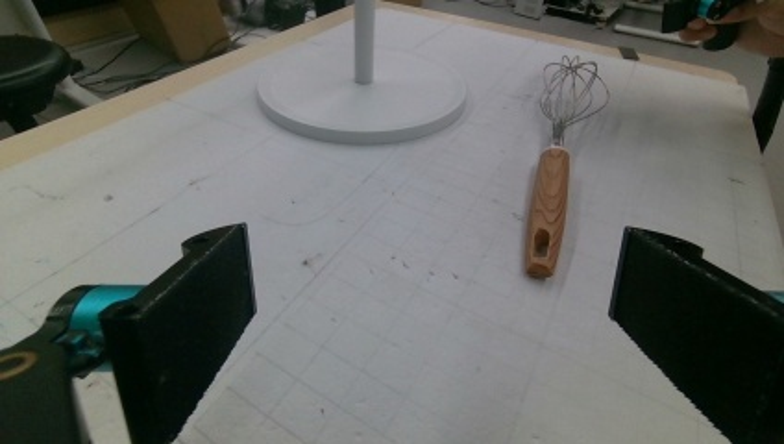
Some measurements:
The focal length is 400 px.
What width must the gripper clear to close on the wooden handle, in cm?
About 2.2 centimetres

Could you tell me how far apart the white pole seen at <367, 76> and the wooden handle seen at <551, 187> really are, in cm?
About 22.1 centimetres

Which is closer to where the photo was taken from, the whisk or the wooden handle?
The wooden handle

